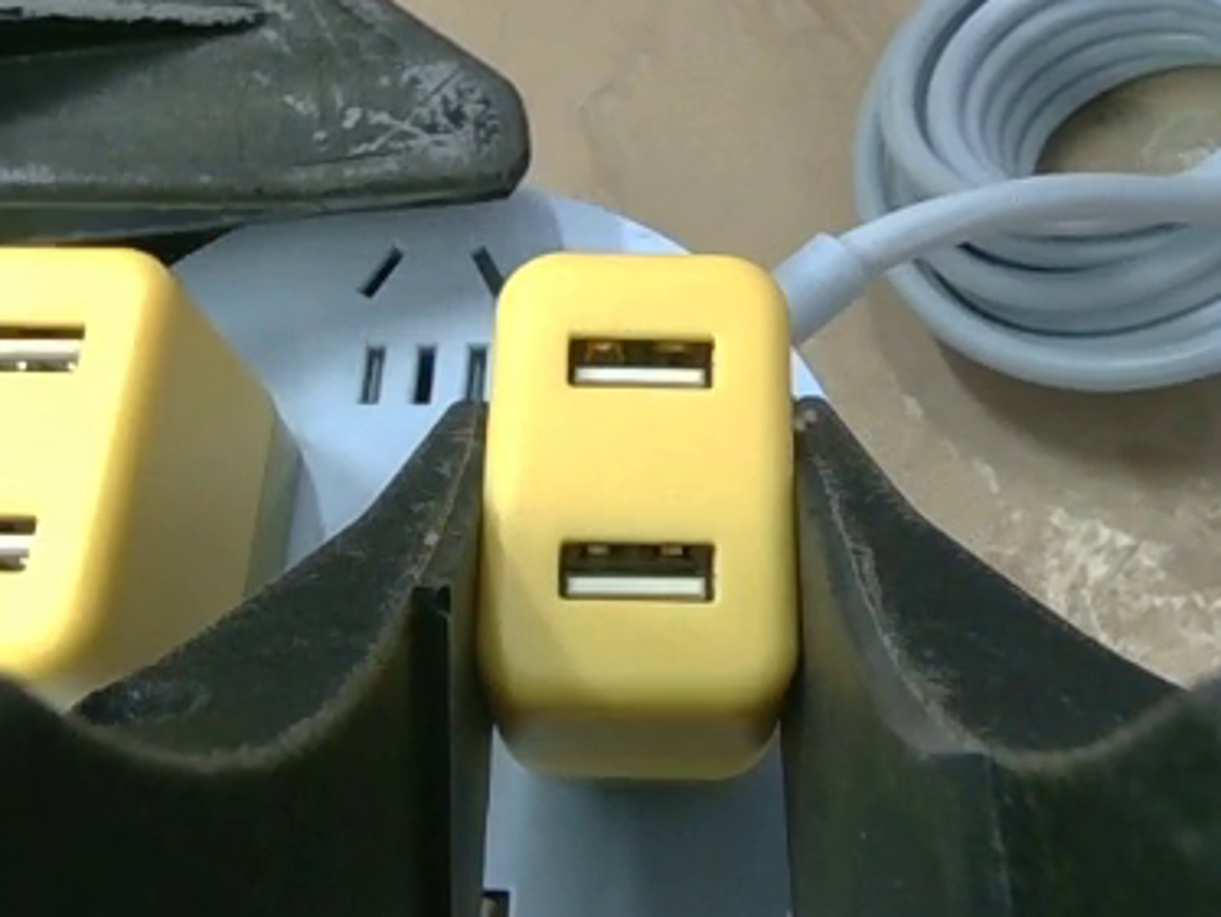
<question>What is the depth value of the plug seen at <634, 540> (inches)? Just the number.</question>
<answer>4.4</answer>
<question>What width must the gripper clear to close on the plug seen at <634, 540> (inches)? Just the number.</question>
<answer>1.0</answer>
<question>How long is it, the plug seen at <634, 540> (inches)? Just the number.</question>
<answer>1.7</answer>
